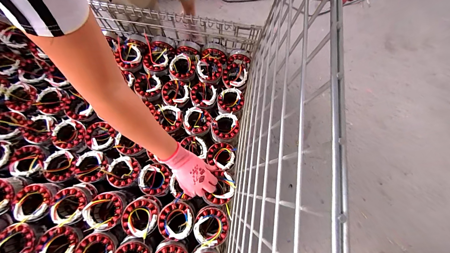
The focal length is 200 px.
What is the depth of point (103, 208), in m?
0.477
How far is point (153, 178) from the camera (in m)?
0.547
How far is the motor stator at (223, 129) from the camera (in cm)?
61.6
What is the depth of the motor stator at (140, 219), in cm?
50.4
